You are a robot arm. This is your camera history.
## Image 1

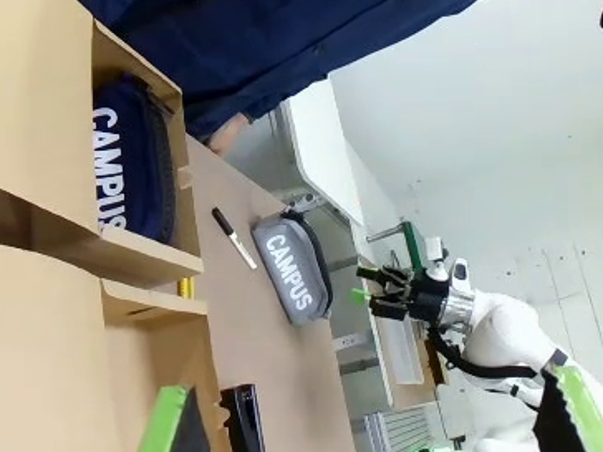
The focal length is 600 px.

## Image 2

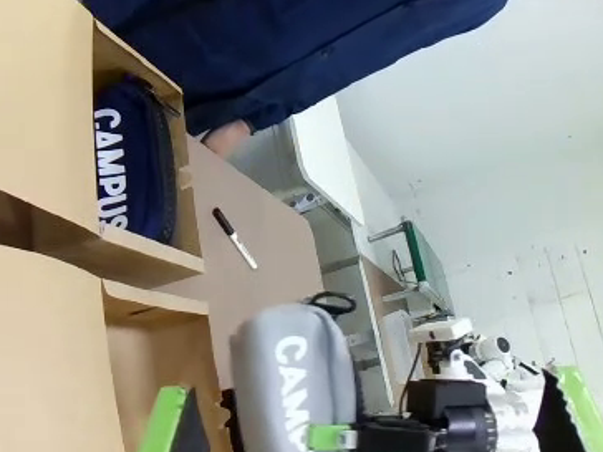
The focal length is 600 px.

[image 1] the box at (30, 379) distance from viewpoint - 0.35 meters
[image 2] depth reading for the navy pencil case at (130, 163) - 0.62 meters
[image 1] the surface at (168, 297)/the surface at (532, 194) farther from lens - The surface at (532, 194)
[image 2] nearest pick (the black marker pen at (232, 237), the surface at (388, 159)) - The black marker pen at (232, 237)
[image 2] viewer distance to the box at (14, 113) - 0.41 meters
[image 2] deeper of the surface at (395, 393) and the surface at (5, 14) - The surface at (395, 393)
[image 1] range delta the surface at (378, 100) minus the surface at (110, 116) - 2.44 meters
